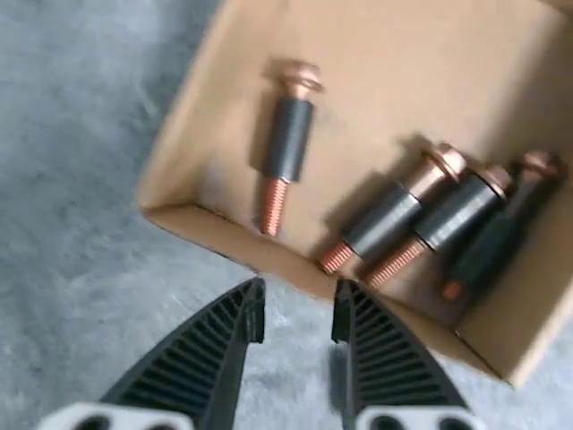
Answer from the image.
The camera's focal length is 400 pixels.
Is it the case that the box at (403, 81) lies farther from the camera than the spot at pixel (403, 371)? yes
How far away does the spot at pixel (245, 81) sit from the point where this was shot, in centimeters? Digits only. 18.3
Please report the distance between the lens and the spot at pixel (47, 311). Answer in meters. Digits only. 0.200
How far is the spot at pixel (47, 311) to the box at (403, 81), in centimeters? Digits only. 20.3
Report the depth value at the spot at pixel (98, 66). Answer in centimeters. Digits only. 18.9
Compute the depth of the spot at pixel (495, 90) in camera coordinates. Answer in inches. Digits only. 7.1
